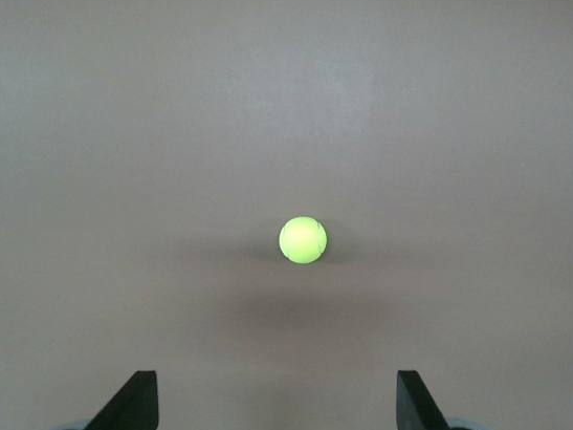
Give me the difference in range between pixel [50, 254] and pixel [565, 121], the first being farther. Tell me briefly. Close to 9.0 centimeters.
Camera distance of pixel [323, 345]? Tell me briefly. Estimated at 61.6 centimeters.
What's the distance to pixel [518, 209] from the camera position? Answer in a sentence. I'd estimate 56.0 centimeters.
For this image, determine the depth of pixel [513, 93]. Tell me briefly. Approximately 53.6 centimeters.
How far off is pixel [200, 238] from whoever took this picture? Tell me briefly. Roughly 60.4 centimeters.
